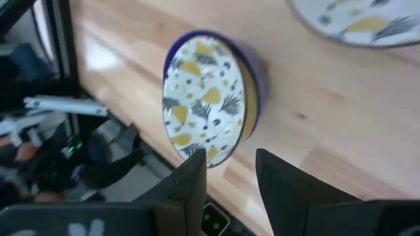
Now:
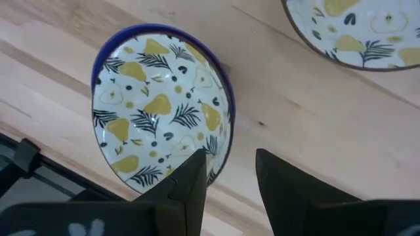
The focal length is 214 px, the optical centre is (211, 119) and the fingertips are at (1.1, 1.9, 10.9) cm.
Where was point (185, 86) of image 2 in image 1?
[230, 79]
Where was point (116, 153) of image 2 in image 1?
[175, 130]
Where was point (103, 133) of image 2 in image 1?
[168, 114]
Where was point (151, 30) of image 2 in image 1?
[198, 34]
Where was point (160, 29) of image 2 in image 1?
[203, 33]
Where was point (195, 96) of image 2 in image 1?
[237, 88]
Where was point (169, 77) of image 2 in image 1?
[219, 72]
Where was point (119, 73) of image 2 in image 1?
[181, 69]
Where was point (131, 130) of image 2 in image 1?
[189, 114]
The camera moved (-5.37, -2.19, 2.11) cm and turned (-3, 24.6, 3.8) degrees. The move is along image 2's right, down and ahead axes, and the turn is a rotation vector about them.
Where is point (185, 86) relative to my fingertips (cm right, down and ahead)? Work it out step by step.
In image 1: (230, 79)
Lens distortion: small
Corrected for the turn = (230, 79) rotated by (3, -24.6, -3.8) degrees = (131, 66)
Shift in x = 131 - 185 = -54 px
Pixels from centre = 131 - 211 = -80 px
Depth = (focal length × move right - pixels from centre × move ahead) / shift = (214 × (-5.37) - (-80) × 2.11) / (-54) = (-1149.18 - (-168.8)) / (-54) = -980.38 / (-54) = 18.2 cm
Right of the camera = (x - centre x) × depth / focal length = (185 - 211) × 18.2 / 214 = -2.2 cm
Down from the camera = (y - centre y) × depth / focal length = (86 - 119) × 18.2 / 214 = -2.8 cm
Offset = (right, down, depth) - fingertips = (-2.2, -2.8, 18.2) - (1.1, 1.9, 10.9) = (-3.3, -4.7, 7.3) cm
Would the fingertips close on that exact spot? no
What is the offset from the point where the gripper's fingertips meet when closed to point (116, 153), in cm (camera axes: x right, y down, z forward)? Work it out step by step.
In image 1: (175, 130)
Lens distortion: small
Corrected for the turn = (175, 130) rotated by (3, -24.6, -3.8) degrees = (67, 126)
Shift in x = 67 - 116 = -49 px
Pixels from centre = 67 - 211 = -144 px
Depth = (focal length × move right - pixels from centre × move ahead) / shift = (214 × (-5.37) - (-144) × 2.11) / (-49) = (-1149.18 - (-303.84)) / (-49) = -845.34 / (-49) = 17.3 cm
Right of the camera = (x - centre x) × depth / focal length = (116 - 211) × 17.3 / 214 = -7.7 cm
Down from the camera = (y - centre y) × depth / focal length = (153 - 119) × 17.3 / 214 = 2.7 cm
Offset = (right, down, depth) - fingertips = (-7.7, 2.7, 17.3) - (1.1, 1.9, 10.9) = (-8.8, 0.8, 6.4) cm
Would the fingertips close on that exact spot? no
